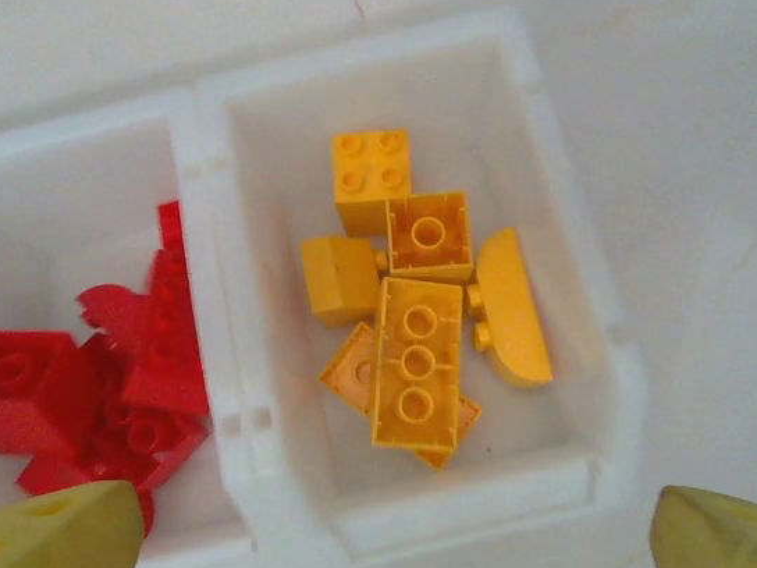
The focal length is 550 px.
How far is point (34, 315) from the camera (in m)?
0.244
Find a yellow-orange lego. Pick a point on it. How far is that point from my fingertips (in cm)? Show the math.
Where the fingertips would meet: pixel (397, 511), depth ≈ 9.4 cm
Yellow-orange lego: pixel (372, 162), depth ≈ 22.2 cm
Forward = object depth - fingertip depth = 22.2 - 9.4 = 12.8 cm
Right of the fingertips ≈ -0.8 cm
Down from the fingertips ≈ -9.6 cm
Total distance = √(forward² + right² + down²) = √(12.8² + (-0.8)² + (-9.6)²) = 16.0 cm
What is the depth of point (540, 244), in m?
0.200
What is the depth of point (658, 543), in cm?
9.3
